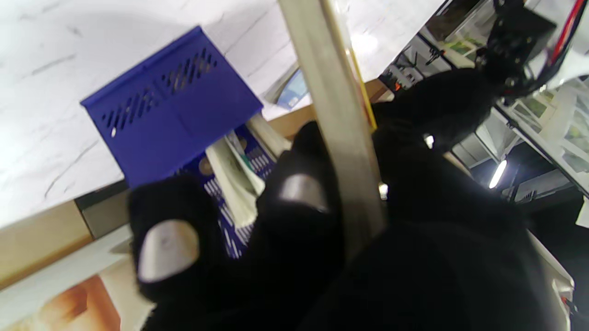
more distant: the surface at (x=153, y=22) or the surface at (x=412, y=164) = the surface at (x=153, y=22)
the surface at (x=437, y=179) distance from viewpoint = 3.3 inches
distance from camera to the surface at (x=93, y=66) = 9.4 inches
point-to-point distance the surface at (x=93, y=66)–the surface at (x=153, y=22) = 2.8 inches
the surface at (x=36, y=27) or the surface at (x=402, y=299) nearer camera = the surface at (x=402, y=299)
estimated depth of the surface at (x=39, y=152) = 10.4 inches
